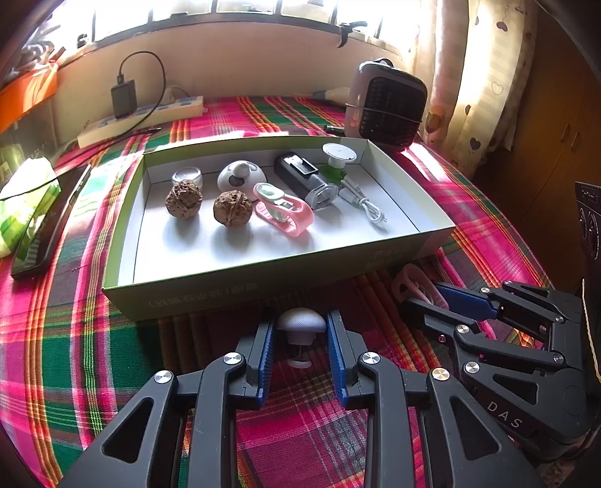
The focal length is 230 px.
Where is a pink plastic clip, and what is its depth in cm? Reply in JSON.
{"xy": [289, 214], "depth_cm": 15.4}
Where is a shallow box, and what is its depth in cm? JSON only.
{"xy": [168, 265], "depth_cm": 13.6}
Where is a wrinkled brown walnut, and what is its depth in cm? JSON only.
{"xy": [184, 199], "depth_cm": 14.6}
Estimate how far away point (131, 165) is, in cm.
20.7
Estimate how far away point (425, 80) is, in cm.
37.6
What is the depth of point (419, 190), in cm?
18.7
